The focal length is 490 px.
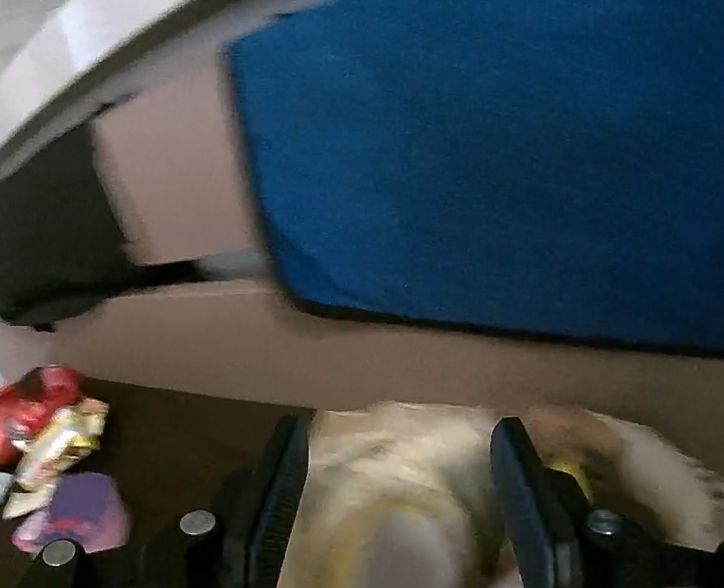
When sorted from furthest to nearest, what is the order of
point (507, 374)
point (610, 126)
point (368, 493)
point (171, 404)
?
point (171, 404), point (507, 374), point (368, 493), point (610, 126)

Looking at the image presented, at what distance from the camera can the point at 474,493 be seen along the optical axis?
0.840 ft

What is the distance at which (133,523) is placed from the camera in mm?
307

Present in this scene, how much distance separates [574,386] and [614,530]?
20.5 cm

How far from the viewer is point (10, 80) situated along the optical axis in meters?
0.286

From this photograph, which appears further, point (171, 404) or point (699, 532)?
point (171, 404)

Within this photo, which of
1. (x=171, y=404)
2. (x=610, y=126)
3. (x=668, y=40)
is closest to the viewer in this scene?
(x=668, y=40)

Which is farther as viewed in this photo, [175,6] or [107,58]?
[107,58]

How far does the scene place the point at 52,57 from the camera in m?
0.254

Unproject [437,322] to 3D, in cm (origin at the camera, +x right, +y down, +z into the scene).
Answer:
(4.2, 1.6, 26.6)

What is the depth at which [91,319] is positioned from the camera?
18.40 inches

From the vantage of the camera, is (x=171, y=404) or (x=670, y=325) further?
(x=171, y=404)

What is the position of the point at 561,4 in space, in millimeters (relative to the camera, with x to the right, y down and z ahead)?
(77, -116, 154)

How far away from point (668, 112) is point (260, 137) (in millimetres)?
198

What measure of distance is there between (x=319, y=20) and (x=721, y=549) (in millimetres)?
238

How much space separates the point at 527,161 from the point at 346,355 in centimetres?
18.0

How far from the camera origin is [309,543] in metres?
0.224

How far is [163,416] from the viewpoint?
1.382ft

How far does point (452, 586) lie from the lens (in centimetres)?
20.0

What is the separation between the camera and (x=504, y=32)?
0.170 m

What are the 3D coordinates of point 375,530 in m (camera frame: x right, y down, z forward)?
(0.006, 0.120, 0.224)

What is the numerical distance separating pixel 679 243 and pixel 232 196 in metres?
0.249

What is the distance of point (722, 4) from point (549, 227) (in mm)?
130
